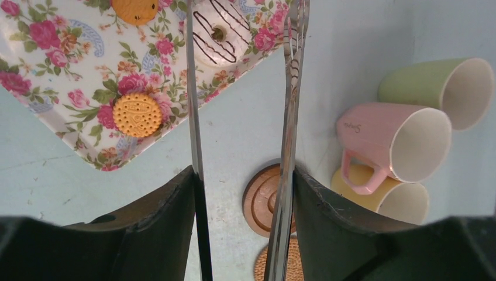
Input: Suppose the image were accidentally flipped left-to-right. On which side of centre would the orange biscuit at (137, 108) then be, right or left? Format: JSON
Output: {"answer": "right"}
Input: If you faced the camera, which of your ears, right or left, would be farther from the orange biscuit? Format: JSON
Output: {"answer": "left"}
